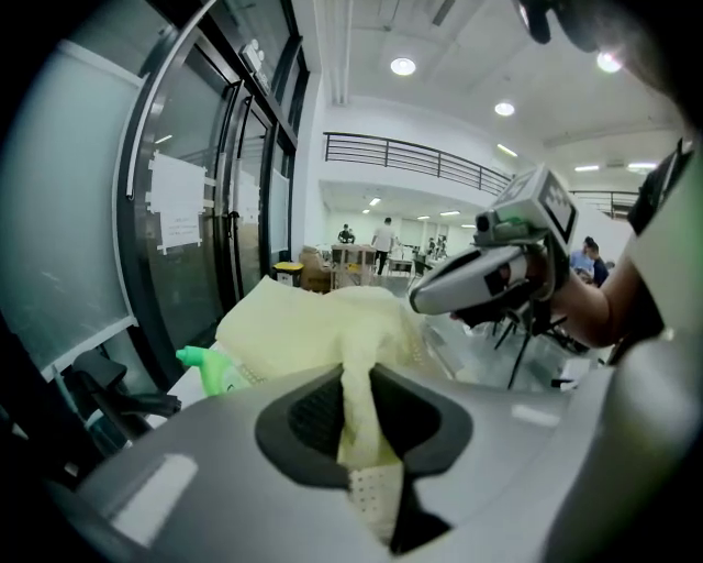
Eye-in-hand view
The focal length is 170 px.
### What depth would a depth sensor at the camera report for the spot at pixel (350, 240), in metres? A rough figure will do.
4.4m

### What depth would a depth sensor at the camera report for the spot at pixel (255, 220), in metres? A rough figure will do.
1.7m

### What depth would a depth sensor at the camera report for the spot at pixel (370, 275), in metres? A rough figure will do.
2.2m

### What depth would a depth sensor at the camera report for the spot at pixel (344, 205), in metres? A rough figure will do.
4.8m

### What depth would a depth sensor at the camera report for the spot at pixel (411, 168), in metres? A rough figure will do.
3.6m

